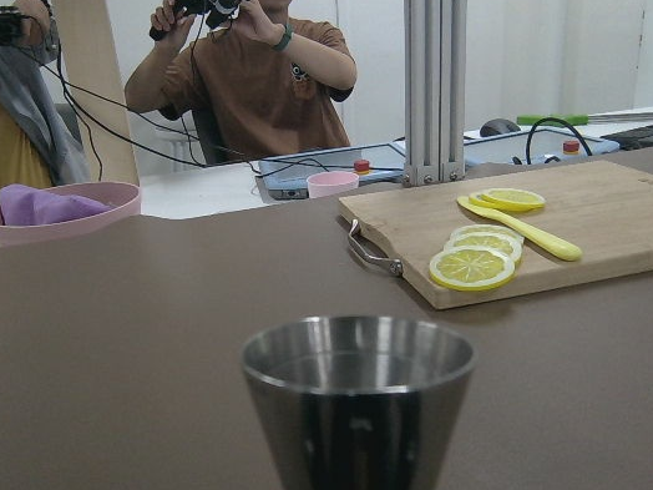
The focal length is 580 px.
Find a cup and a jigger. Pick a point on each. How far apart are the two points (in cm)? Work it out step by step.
Cup: at (335, 181), depth ≈ 85.5 cm
Jigger: at (357, 395), depth ≈ 13.7 cm
Gap across the image ≈ 13.4 cm
Depth gap = 85.5 − 13.7 = 71.8 cm
Distance = √(gap across the image² + depth gap²) = √(13.4² + 71.8²) = 73.0 cm
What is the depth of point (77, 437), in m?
0.308
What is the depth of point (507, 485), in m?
0.255
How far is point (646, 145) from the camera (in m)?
1.119
